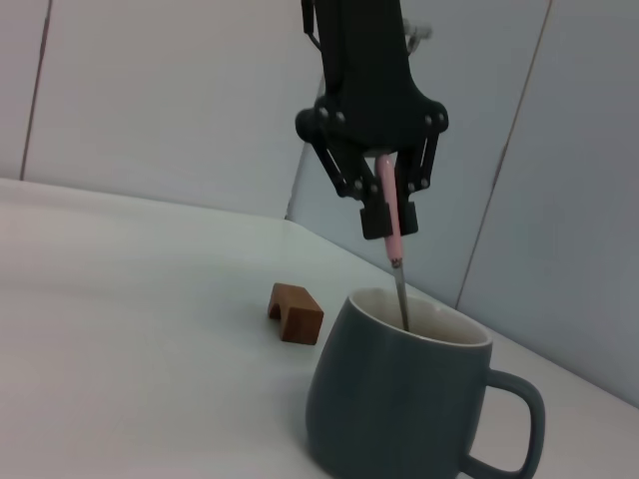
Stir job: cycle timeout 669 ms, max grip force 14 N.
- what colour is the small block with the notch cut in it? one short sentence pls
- The small notched block is brown.
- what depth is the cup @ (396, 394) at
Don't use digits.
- Twenty-nine centimetres.
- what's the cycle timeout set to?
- 669 ms
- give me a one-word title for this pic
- Stirring
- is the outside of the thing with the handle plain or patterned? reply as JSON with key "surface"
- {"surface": "plain"}
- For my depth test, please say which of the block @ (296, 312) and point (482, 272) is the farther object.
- Point (482, 272).
